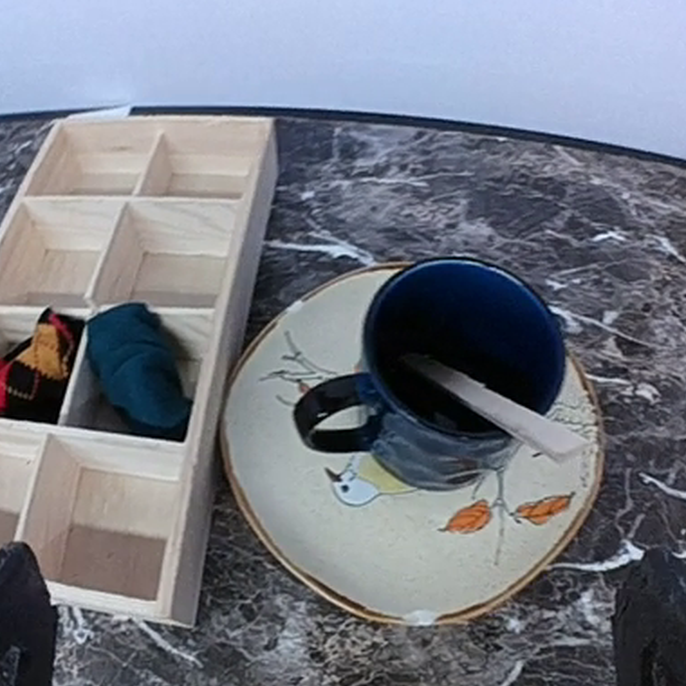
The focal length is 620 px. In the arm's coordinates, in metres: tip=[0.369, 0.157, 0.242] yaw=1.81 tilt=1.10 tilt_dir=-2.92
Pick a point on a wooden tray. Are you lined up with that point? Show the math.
Wooden tray: at (147, 208)
Where the gripper would land if it went straight down: (320, 658)
Offset right in the image ≈ -0.111 m
Offset up in the image ≈ 0.246 m
Image right, in the arm's axes = (cos(yaw), sin(yaw)) = (cos(1.81), sin(1.81)) = (-0.237, 0.972)
Image up, in the arm's axes = (-sin(yaw), cos(yaw)) = (-0.972, -0.237)
Move = offset right * image right + offset up * image up = -0.111 * (-0.237, 0.972) + 0.246 * (-0.972, -0.237) = (-0.213, -0.166) m
Target = tip + move = (0.369, 0.157) + (-0.213, -0.166) = (0.156, -0.009) m
Distance to move = sqrt((-0.213)^2 + (-0.166)^2) = 0.270 m
Lined up (within 0.02 m)? 0.270 >= 0.02, so no
